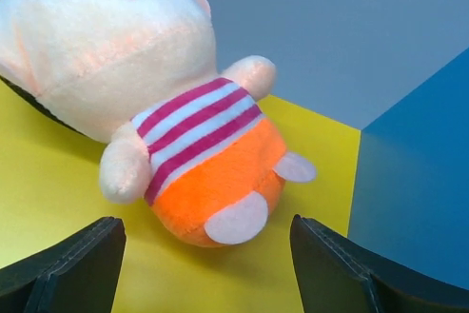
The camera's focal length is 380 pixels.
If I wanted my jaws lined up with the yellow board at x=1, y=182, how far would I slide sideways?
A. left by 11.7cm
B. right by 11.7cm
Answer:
A. left by 11.7cm
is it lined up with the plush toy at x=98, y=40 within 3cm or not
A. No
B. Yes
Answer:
A. No
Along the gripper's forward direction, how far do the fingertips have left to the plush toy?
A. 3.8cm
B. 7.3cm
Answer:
B. 7.3cm
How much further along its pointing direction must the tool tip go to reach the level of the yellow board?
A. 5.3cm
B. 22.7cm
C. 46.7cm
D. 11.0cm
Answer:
A. 5.3cm
